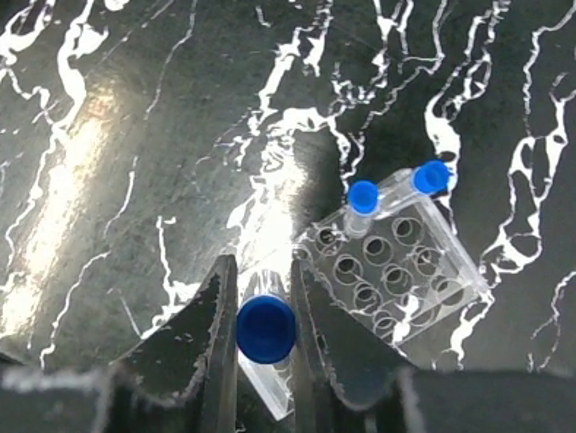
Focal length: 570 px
How far into the scene is the point at column 543, row 283, counting from the camera? The depth is 33.0 cm.
Give the depth of the point at column 259, row 231 relative to the camera. It's 33.9 cm away.
Between the point at column 543, row 283 and the point at column 252, row 429, what's the distance? Somewhere around 19.0 cm.
Checking: how far is the point at column 47, row 236 from my camera right now? The depth is 34.8 cm.
Range to the point at column 252, row 429? About 34.8 cm from the camera.
Find the depth of the point at column 136, row 69. 33.7 cm or so.
